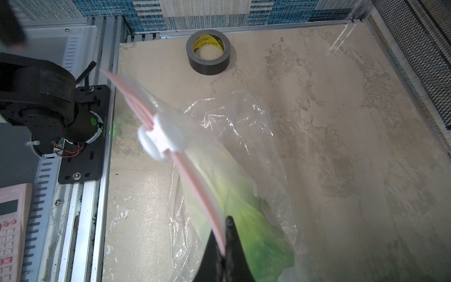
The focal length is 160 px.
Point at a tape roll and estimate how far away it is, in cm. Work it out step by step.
Pixel: (207, 36)
Opposite edges: (208, 29), (208, 75)
Size in the image = 75 − 29 = 46 px
Physical size ≈ 11.3 cm
Distance = focal length × physical size / size in the image = 160 × 11.3 / 46 = 39.3 cm
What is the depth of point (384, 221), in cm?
30.3
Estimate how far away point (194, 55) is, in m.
0.370
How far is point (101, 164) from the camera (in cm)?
31.1
